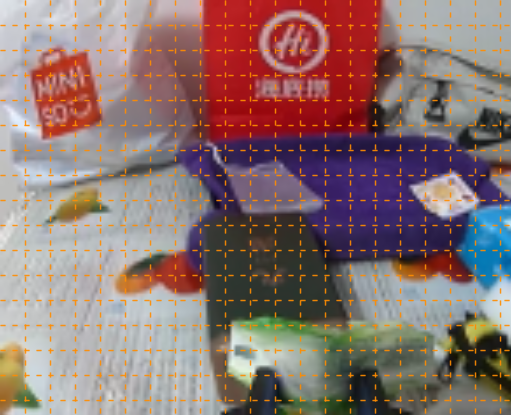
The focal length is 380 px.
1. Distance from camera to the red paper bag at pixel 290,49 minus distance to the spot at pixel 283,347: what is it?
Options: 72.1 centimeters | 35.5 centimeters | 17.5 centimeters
35.5 centimeters
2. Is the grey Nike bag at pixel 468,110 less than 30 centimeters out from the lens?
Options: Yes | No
No
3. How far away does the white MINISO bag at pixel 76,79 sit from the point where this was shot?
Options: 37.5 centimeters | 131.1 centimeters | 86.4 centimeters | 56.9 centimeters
37.5 centimeters
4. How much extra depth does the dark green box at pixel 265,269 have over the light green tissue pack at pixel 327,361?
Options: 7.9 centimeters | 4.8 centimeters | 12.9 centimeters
12.9 centimeters
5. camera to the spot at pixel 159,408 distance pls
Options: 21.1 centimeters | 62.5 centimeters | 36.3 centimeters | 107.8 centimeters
21.1 centimeters
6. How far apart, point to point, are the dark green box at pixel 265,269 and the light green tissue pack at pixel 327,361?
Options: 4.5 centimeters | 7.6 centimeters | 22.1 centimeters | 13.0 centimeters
13.0 centimeters
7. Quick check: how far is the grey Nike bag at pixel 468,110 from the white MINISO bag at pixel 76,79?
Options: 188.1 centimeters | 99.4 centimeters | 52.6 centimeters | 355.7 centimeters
52.6 centimeters
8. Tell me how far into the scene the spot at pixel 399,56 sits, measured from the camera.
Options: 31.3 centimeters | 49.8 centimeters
49.8 centimeters
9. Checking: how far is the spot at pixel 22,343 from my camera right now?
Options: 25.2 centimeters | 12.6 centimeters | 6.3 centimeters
25.2 centimeters
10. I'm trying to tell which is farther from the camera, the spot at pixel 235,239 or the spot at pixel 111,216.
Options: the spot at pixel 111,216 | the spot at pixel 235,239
the spot at pixel 111,216
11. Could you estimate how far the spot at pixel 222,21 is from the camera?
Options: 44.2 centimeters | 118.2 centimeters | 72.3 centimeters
44.2 centimeters
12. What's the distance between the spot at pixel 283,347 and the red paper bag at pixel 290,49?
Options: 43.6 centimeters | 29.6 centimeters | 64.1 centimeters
43.6 centimeters
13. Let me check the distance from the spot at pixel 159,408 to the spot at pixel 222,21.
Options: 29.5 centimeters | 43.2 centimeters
43.2 centimeters
